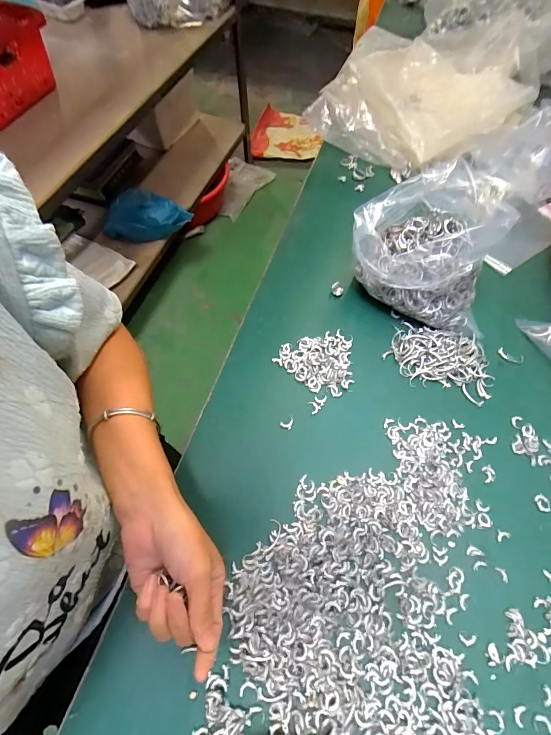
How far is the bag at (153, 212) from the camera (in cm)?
119.2
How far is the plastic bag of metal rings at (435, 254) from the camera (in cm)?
41.2
